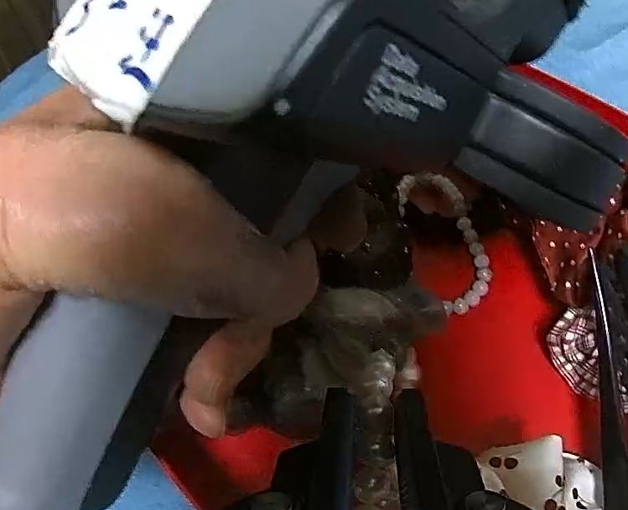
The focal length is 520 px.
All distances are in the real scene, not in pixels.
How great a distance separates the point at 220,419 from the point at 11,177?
0.071 metres

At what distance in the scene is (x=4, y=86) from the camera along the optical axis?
0.421 m

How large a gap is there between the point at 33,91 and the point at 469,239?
379 mm

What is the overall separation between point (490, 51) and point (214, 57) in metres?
0.036

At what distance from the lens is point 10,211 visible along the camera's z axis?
6.6 cm

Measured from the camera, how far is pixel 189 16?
5.6 centimetres

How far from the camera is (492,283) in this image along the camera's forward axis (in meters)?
0.189

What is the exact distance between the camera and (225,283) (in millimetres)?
79

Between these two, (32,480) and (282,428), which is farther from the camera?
(282,428)

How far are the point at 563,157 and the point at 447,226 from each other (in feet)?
0.435

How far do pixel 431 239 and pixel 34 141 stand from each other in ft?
0.539

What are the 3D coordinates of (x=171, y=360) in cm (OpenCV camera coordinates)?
(-2.7, 2.0, 9.3)

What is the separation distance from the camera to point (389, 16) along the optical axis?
4.9 cm

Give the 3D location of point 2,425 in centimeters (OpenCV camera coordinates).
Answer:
(-6.3, 3.3, 8.4)

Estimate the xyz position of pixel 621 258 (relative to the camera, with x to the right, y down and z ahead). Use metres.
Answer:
(0.094, 0.001, 0.137)

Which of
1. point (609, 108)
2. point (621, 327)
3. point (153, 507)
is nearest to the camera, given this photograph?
point (621, 327)

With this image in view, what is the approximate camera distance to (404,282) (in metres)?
0.168

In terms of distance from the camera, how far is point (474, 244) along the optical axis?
19.3cm

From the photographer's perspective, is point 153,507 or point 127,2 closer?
point 127,2

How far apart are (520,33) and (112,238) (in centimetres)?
6.3

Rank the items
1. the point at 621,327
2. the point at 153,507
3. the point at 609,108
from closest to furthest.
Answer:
the point at 621,327 → the point at 153,507 → the point at 609,108

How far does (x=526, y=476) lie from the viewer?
11.4 cm

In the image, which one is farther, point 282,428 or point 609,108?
point 609,108
